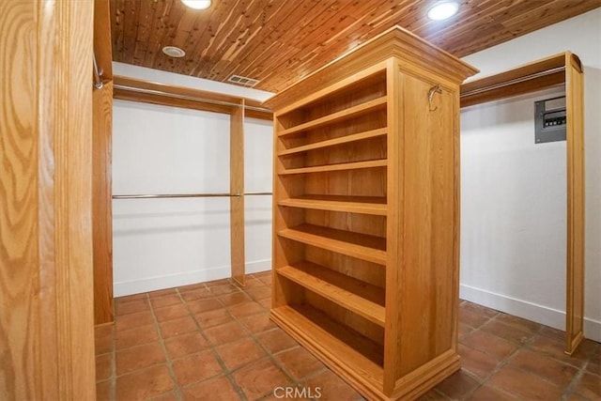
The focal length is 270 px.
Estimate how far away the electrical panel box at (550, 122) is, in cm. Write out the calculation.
Edge pixels: (550, 98), (550, 142)
Actual size ≈ 34.9 cm
Size in pixels = 142 − 98 = 44 px
Depth = focal length × actual size ÷ size in pixels = 270 × 34.9 ÷ 44 = 214.2 cm
